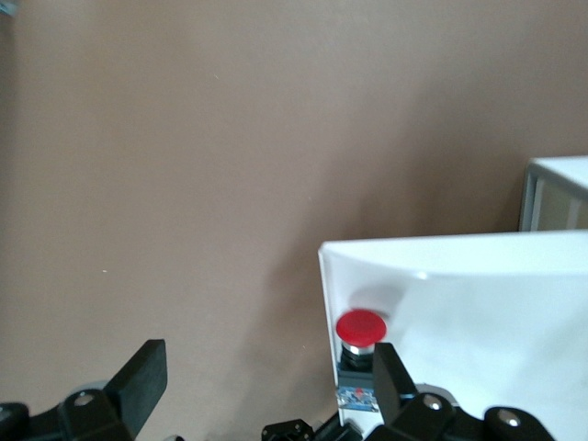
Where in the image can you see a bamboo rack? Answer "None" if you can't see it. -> None
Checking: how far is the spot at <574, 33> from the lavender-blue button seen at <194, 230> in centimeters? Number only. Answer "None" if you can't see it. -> None
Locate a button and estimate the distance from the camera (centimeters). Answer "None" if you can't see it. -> <360, 332>, 25.2 cm
